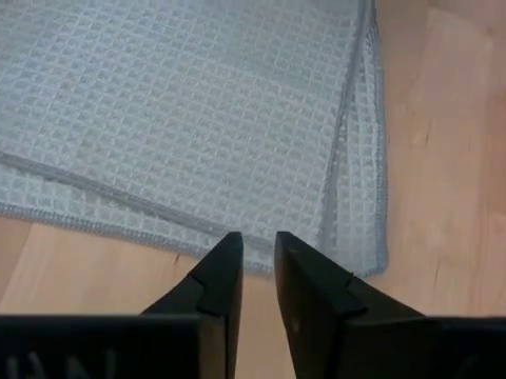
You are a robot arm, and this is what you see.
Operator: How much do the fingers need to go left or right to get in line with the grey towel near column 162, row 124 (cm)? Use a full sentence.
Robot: Taken left-right from the claw, the grey towel is located 4.6 centimeters left.
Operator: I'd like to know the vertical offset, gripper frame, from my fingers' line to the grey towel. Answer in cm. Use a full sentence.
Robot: In the wrist camera image, the vertical offset of the grey towel from the gripper's pointing line is 2.6 centimeters up.
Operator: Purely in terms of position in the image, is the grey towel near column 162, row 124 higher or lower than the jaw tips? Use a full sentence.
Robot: In the image, the grey towel near column 162, row 124 appears higher than the jaw tips.
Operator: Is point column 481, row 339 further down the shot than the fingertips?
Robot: Yes.
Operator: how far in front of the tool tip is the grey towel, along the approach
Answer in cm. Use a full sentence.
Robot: Looking down the gripper's axis, the fingertips are behind the grey towel by 9.9 centimeters.
